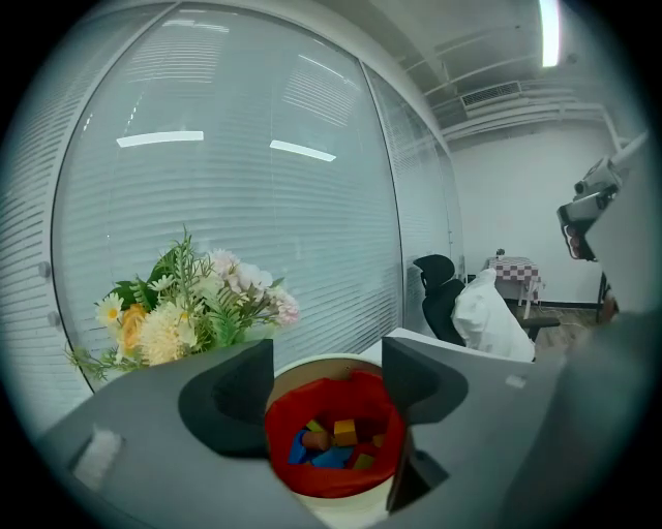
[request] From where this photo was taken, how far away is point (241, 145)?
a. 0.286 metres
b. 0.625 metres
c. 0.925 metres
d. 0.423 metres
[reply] a
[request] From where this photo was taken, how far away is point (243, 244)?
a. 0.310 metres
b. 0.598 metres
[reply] a
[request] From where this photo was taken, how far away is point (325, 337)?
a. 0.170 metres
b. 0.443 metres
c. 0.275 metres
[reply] b
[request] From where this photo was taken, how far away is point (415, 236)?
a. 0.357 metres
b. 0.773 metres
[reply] b
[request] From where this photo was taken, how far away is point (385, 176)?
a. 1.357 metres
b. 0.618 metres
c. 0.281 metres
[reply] b
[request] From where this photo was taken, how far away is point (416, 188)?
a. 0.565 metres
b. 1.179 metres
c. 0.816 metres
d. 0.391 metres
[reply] c
